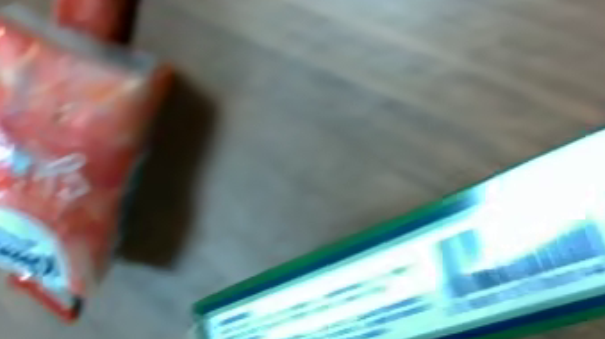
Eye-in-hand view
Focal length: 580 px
Query: Measure the surface at <332, 129> to the surface at <470, 0>, straight line.
[a] 9.1 centimetres
[b] 19.9 centimetres
[c] 4.1 centimetres
[d] 43.8 centimetres
Result: [c]
Query: Please tell me the depth of the surface at <379, 90> as seen from the camera.
[a] 13.3 centimetres
[b] 6.7 centimetres
[c] 3.4 centimetres
Result: [a]
Query: How far off is the surface at <291, 286> from whoever took this picture?
[a] 2.6 centimetres
[b] 11.2 centimetres
[c] 5.4 centimetres
Result: [b]
Query: Is the surface at <484, 161> nearer than 6 centimetres to the camera or not?
[a] Yes
[b] No
Result: [b]
Query: Estimate the real-world distance between the surface at <291, 286> and the surface at <357, 38>.
[a] 1.9 centimetres
[b] 5.9 centimetres
[c] 3.3 centimetres
Result: [b]
Query: Tell which is farther away: the surface at <470, 0> or the surface at <332, 129>.
[a] the surface at <470, 0>
[b] the surface at <332, 129>
Result: [b]
Query: Is the surface at <357, 38> nearer than 30 centimetres to the camera or not?
[a] Yes
[b] No
Result: [a]
